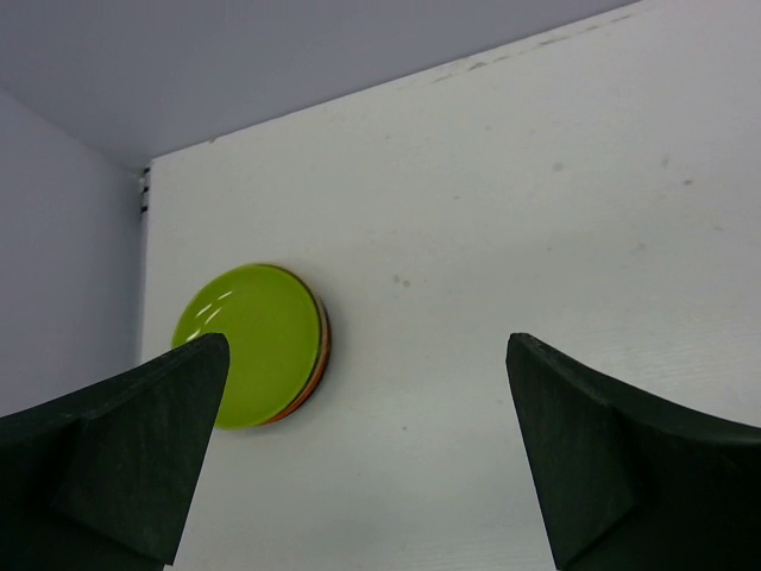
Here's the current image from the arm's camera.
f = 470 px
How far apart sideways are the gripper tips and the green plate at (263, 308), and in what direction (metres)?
left by 0.110 m
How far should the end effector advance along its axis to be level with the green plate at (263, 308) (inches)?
7.5 in
